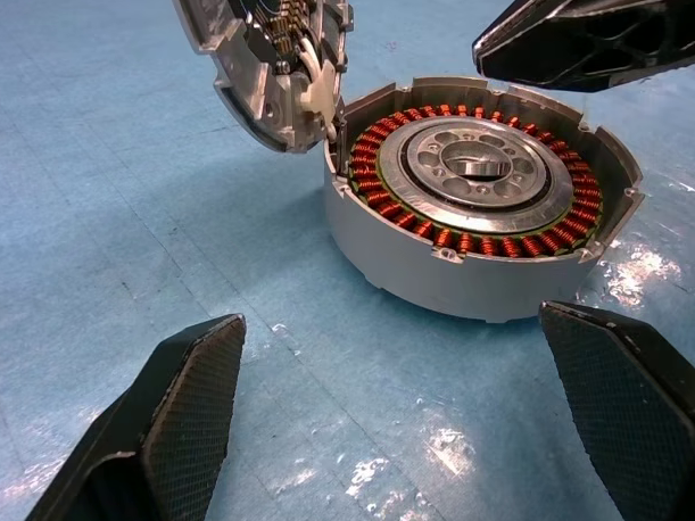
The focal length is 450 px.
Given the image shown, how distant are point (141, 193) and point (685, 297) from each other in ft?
0.65

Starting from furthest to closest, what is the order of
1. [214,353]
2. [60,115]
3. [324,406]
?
[60,115]
[324,406]
[214,353]

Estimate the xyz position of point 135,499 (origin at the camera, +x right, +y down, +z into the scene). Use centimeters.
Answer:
(-2.9, 3.3, 6.1)

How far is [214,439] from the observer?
8.4 cm

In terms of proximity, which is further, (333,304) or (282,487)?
(333,304)

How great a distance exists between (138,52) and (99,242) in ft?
0.49

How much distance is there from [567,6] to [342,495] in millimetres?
116

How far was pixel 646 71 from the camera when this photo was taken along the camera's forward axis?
0.10 metres

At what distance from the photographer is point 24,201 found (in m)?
0.16

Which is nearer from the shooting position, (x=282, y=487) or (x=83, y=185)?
(x=282, y=487)

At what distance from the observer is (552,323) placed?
97mm

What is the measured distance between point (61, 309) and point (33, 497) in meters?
0.05

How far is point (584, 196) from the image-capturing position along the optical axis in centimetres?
13.7

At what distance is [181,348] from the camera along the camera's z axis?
78mm

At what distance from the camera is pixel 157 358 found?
76 mm

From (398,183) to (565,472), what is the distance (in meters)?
0.09

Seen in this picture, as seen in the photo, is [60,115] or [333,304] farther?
[60,115]

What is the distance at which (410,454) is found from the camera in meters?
0.11

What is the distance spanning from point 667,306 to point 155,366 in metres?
0.16

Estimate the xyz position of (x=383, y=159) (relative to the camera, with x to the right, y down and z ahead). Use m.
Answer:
(0.011, -0.032, 0.141)

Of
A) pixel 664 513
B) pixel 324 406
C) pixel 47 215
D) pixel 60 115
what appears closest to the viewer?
pixel 664 513

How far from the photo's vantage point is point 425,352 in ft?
0.42

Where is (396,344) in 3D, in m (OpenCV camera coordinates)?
(0.014, 0.024, 0.130)
